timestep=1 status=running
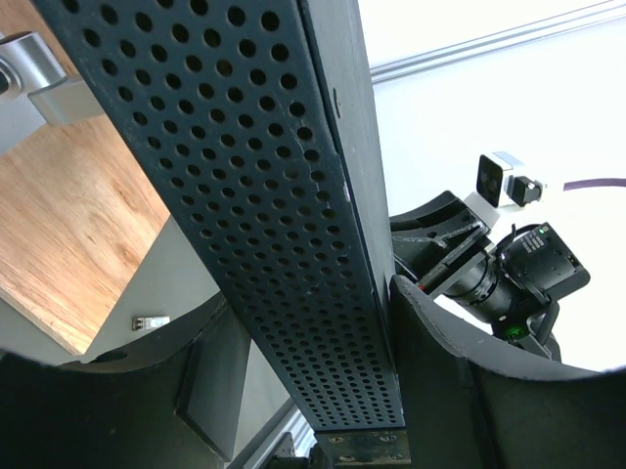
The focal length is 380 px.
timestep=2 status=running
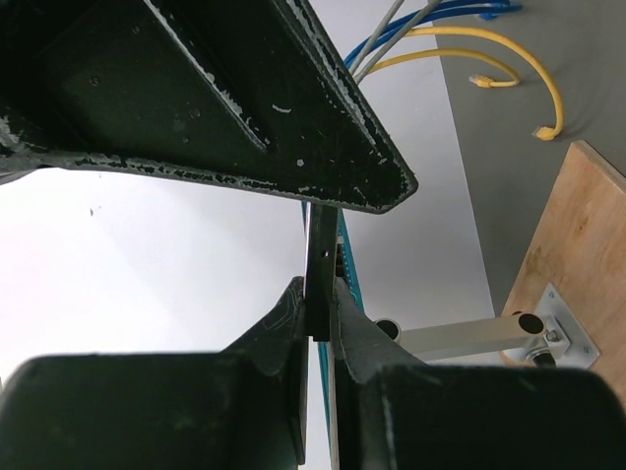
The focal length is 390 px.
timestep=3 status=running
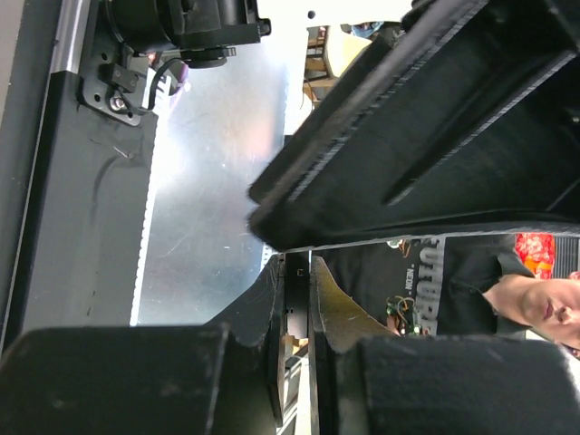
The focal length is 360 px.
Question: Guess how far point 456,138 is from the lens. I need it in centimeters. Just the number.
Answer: 9

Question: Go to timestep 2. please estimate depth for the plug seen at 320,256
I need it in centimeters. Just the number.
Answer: 11

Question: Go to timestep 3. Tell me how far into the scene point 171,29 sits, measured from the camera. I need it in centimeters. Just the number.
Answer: 31

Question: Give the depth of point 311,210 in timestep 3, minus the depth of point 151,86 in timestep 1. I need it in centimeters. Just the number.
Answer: 2

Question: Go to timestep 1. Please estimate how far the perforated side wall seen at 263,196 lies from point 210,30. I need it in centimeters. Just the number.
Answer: 3

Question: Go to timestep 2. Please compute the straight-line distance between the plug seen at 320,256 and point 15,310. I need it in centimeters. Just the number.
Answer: 84

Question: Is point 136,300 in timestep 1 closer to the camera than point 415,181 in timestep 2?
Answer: no

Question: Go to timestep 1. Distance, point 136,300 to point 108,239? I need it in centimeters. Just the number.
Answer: 8

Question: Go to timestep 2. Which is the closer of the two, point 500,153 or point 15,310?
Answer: point 500,153

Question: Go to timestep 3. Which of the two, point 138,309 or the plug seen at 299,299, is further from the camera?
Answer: point 138,309

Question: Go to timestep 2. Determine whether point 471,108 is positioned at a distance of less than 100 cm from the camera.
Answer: yes

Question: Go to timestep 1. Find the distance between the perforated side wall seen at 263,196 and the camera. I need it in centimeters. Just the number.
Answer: 8

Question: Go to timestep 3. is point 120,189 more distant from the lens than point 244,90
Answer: no

